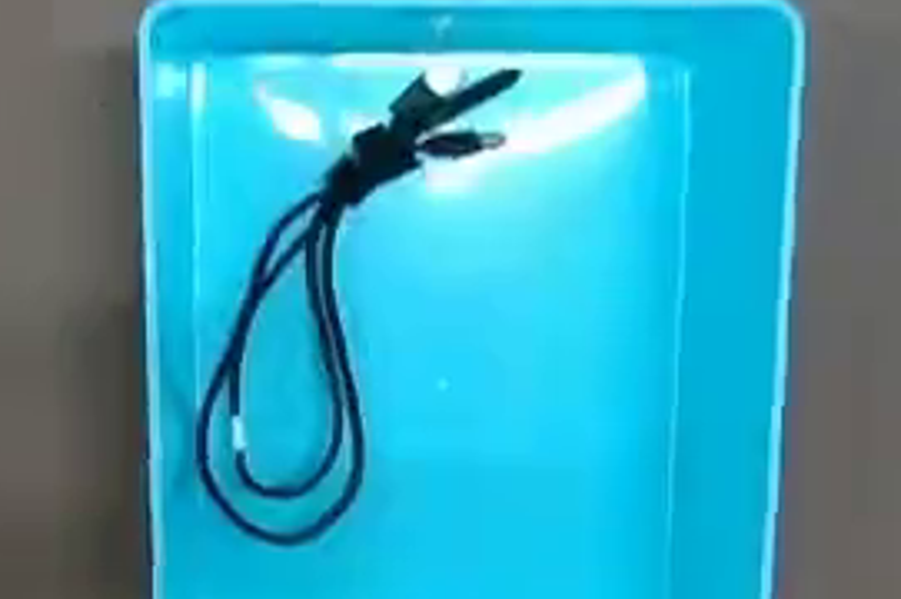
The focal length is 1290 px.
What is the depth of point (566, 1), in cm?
48.6
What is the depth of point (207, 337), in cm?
57.3
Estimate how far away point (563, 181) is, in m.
0.567
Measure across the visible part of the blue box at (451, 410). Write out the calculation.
Actual size ≈ 25.4 cm
Opposite edges: (151, 410), (779, 410)
Size in the image = 779 - 151 = 628 px
